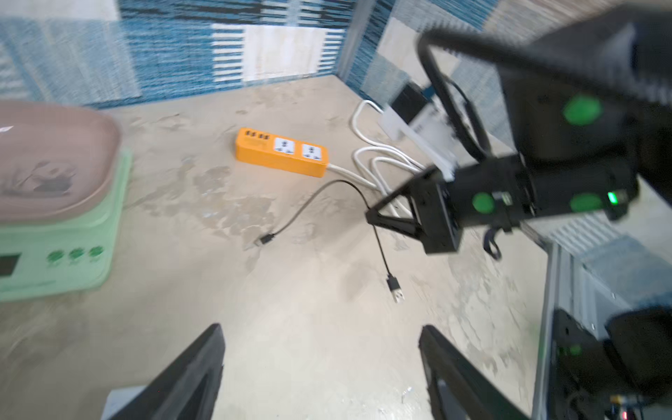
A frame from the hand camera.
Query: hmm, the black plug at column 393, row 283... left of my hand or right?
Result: Right, that's it.
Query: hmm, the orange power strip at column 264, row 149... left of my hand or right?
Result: Left, that's it.
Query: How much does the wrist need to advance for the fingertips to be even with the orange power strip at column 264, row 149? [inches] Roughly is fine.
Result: Close to 13 in.
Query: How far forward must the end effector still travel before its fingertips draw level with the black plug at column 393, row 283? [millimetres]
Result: The black plug at column 393, row 283: 195 mm.
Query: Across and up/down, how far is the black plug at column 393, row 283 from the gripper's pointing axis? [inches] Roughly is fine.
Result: Move 4 in right and 6 in down.
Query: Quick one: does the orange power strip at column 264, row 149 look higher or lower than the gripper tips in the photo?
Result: In the photo, the orange power strip at column 264, row 149 appears higher than the gripper tips.
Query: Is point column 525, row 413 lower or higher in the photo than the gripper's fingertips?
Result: Point column 525, row 413 is lower in the photo.
